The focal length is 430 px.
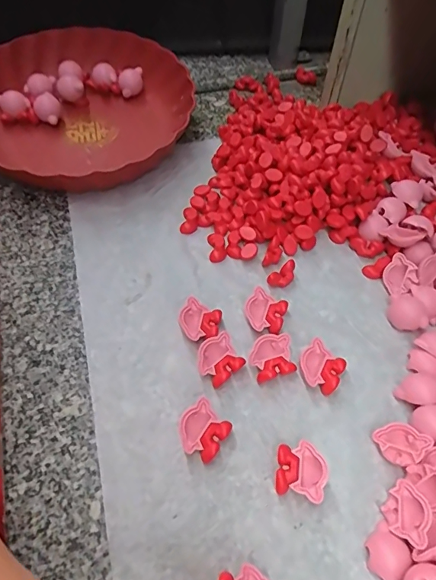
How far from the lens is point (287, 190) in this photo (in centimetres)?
41.5

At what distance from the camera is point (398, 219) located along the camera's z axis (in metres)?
0.41

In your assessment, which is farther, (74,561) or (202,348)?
(202,348)

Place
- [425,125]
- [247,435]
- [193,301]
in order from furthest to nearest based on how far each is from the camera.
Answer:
[425,125] > [193,301] > [247,435]

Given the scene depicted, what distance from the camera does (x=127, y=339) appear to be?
1.156ft

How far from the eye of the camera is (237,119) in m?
0.49

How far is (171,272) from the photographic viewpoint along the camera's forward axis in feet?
1.29

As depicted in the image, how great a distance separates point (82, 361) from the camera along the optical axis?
34.2 cm

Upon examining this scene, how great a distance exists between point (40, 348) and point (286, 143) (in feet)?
1.00

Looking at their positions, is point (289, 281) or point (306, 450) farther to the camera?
point (289, 281)

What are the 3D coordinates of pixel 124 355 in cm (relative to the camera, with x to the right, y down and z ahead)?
(-7.4, 5.2, 34.3)

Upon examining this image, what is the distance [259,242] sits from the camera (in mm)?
408

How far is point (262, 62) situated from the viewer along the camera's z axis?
1.955 feet

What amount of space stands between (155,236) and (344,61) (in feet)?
0.89

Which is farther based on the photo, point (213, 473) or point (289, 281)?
point (289, 281)

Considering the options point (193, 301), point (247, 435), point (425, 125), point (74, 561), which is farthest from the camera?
point (425, 125)

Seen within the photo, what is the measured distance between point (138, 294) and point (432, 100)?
0.48 m

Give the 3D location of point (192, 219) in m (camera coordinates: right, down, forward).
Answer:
(-0.025, -0.069, 0.423)

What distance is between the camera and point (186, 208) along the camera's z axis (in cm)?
43.1

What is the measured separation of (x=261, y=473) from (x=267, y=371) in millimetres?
72

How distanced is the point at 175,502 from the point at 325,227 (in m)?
0.28

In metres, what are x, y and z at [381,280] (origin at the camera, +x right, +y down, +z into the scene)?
(0.149, -0.009, 0.393)
